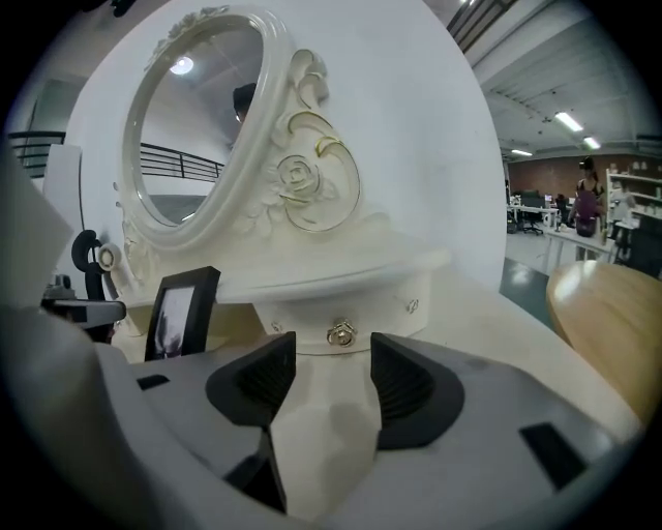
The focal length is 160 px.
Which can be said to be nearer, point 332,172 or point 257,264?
point 332,172

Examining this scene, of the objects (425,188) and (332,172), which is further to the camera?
(425,188)

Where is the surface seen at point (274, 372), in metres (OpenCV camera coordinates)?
(-0.032, 0.061, 0.071)

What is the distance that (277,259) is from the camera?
243 millimetres

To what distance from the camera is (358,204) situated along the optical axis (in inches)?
8.20

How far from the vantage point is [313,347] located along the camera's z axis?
0.128 m

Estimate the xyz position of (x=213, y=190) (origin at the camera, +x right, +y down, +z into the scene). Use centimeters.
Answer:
(-18.8, -11.0, 20.0)

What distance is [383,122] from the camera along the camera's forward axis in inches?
7.74

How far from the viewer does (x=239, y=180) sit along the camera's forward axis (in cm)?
19.6

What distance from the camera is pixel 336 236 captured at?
0.742ft

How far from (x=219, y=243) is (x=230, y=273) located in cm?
5.7

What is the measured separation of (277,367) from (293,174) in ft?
0.691

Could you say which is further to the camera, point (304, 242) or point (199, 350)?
point (304, 242)

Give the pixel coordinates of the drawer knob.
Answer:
(341, 334)

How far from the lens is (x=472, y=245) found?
0.261 meters

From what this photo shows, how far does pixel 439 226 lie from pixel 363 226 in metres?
0.150

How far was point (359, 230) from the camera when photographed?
0.733 feet

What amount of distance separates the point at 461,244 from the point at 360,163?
249mm
